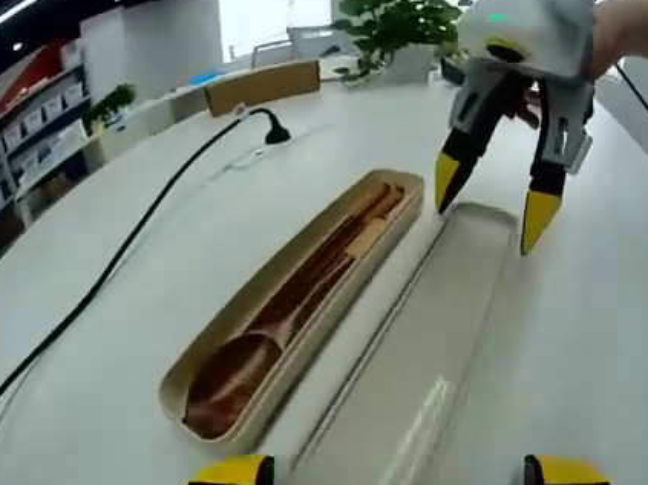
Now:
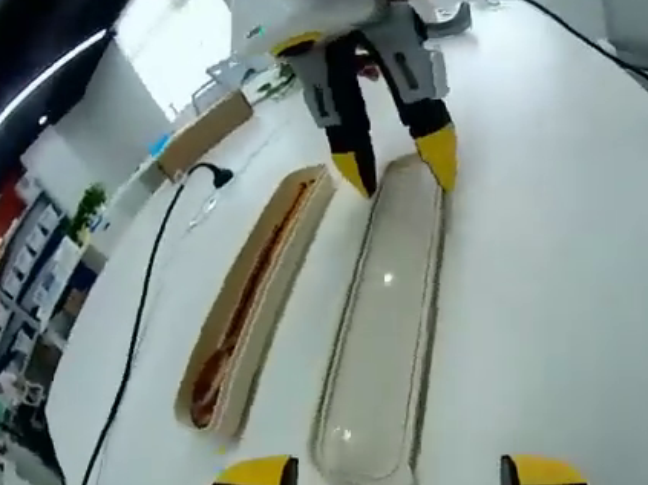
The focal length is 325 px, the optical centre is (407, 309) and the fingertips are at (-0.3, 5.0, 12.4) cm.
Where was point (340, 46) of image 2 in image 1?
[519, 78]
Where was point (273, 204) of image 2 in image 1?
[353, 190]
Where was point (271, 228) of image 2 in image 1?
[343, 216]
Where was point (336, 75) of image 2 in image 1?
[493, 95]
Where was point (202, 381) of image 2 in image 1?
[211, 372]
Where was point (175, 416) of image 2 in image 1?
[156, 399]
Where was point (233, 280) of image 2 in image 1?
[284, 257]
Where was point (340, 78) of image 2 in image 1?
[493, 99]
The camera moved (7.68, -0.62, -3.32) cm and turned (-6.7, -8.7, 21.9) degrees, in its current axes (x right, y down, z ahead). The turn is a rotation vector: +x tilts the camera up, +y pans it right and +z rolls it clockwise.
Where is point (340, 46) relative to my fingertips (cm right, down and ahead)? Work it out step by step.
Same point in image 1: (519, 78)
Lens distortion: too large to triangulate
Estimated depth ~ 15.6 cm
Right of the camera ~ -4.3 cm
Down from the camera ~ -17.2 cm
Offset = (right, down, depth) - fingertips = (-4.3, -17.2, 15.6) - (-0.3, 5.0, 12.4) = (-4.0, -22.2, 3.2) cm
Is that point where the fingertips would close? no
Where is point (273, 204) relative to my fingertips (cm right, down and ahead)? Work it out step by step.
Same point in image 1: (353, 190)
Lens distortion: too large to triangulate
Estimated depth ~ 26.1 cm
Right of the camera ~ -11.9 cm
Down from the camera ~ -9.4 cm
Offset = (right, down, depth) - fingertips = (-11.9, -9.4, 26.1) - (-0.3, 5.0, 12.4) = (-11.6, -14.4, 13.7) cm
Is that point where the fingertips would close? no
